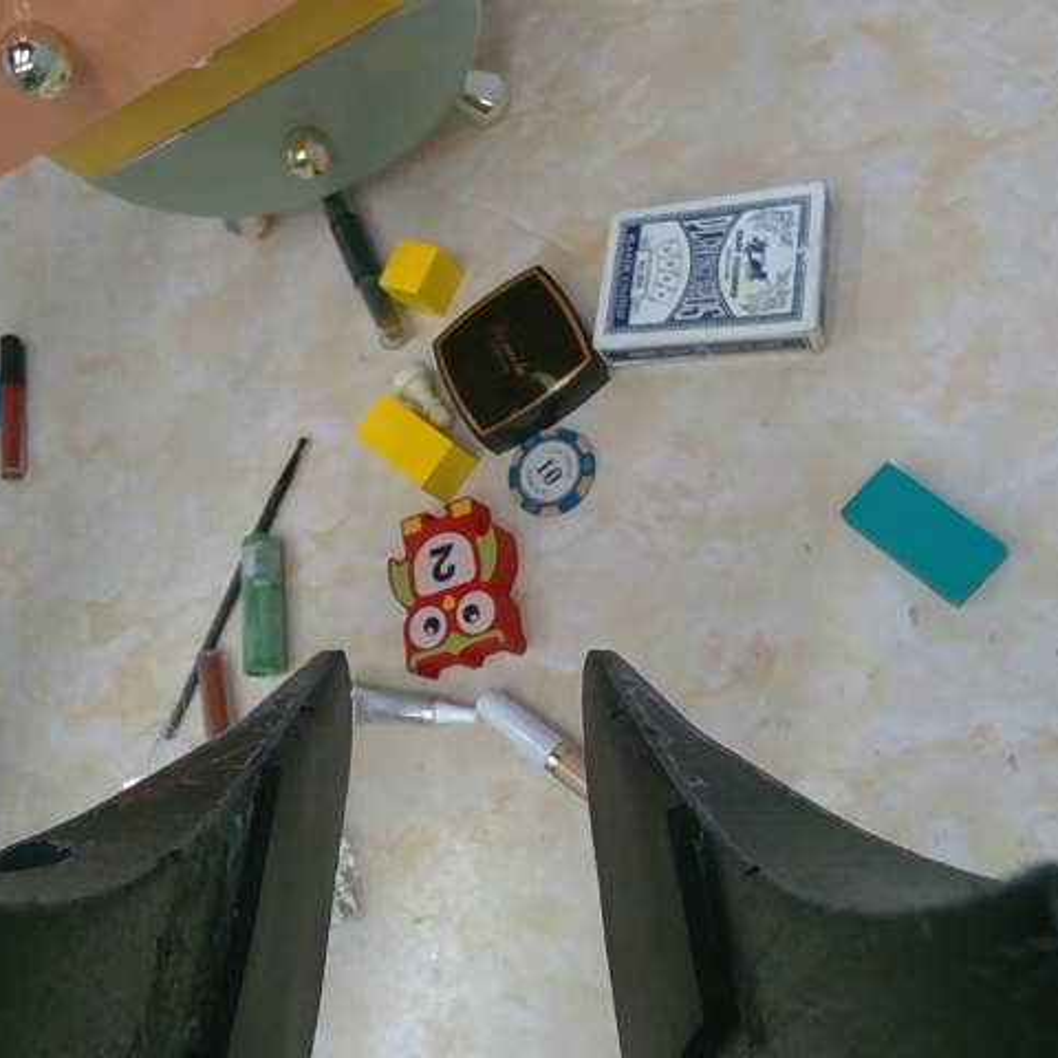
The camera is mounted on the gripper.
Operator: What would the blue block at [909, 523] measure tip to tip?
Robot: It's 0.050 m long.
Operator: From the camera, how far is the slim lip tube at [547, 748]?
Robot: Roughly 0.368 m.
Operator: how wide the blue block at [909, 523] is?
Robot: Around 0.025 m across.
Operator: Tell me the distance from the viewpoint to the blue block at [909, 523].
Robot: It's roughly 0.329 m from the lens.
